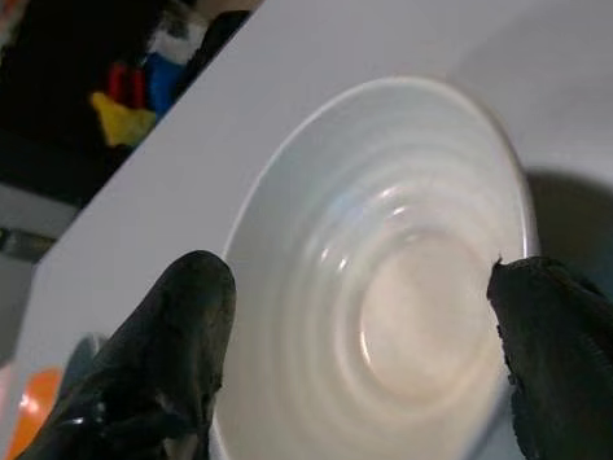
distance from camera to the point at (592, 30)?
That's 8 in.
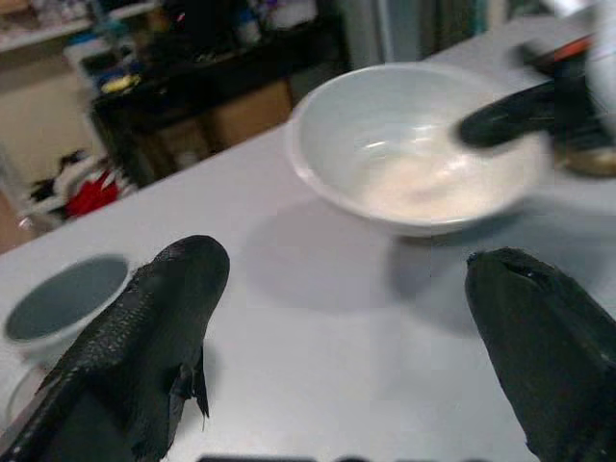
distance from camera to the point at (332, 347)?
That's 11 in.
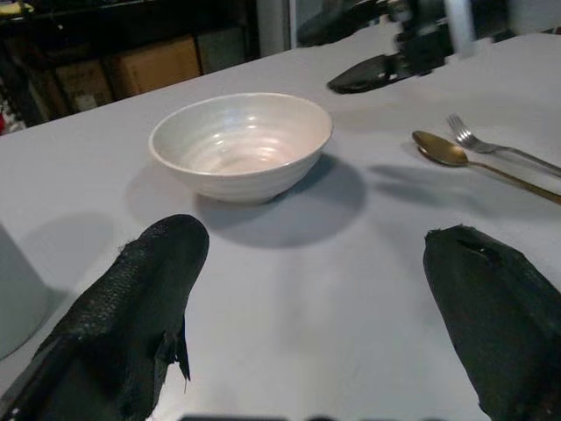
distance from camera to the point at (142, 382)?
That's 3 in.
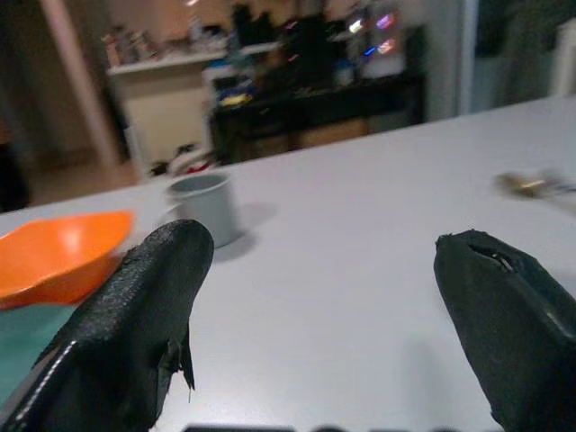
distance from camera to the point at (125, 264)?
That's 3 in.
